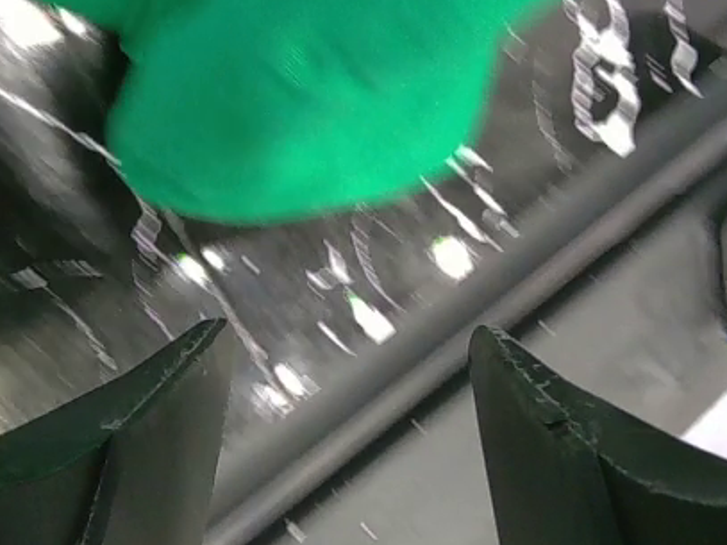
Q: Could you estimate how far the spot at (308, 243) is from the camera? (Unit: millimetres)
A: About 183 millimetres.
Q: What is the distance between the camera and the spot at (511, 540)? (Unit: millimetres)
A: About 119 millimetres.
Q: I need the actual distance from the spot at (9, 358) to the spot at (620, 18), not the on-screen one. (Unit: millimetres)
A: About 196 millimetres.
Q: Am I right that the spot at (320, 460) is closer to the camera than the spot at (116, 310), or not? Return a boolean.
A: False
